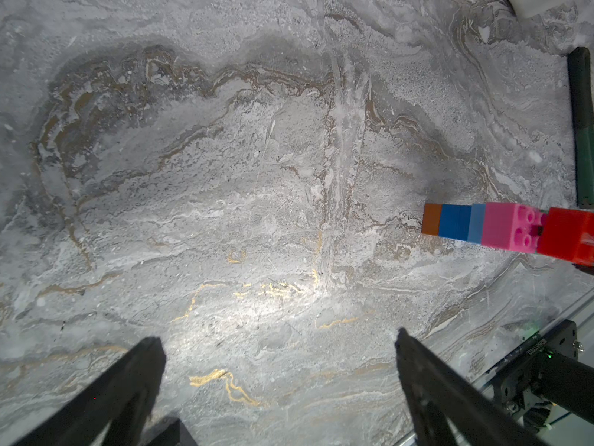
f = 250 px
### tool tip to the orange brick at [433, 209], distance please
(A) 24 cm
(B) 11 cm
(A)

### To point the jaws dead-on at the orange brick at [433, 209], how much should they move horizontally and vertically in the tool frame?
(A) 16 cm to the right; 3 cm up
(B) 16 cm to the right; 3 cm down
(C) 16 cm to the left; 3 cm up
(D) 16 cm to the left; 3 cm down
(B)

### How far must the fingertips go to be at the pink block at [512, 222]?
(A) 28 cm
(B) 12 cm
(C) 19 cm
(C)

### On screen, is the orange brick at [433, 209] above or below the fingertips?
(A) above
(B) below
(A)

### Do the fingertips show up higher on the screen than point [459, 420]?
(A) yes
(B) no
(A)

